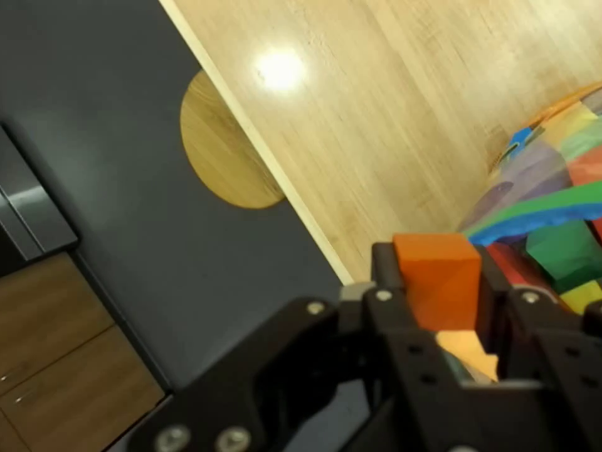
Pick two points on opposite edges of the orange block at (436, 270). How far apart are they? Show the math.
True size ≈ 3.4 cm
Edges: (436, 234), (437, 330)
Apparent size = √((437 − 436)² + (330 − 234)²) = 96 px
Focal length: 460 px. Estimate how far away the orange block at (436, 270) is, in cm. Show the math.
Distance from the camera = focal length × true size / apparent size = 460 × 3.4 / 96 = 16.3 cm
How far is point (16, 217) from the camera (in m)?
2.276
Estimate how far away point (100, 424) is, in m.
2.181
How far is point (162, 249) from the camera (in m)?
2.283
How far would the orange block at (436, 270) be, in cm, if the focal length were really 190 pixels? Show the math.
Distance from the camera = focal length × true size / apparent size = 190 × 3.4 / 96 = 6.7 cm
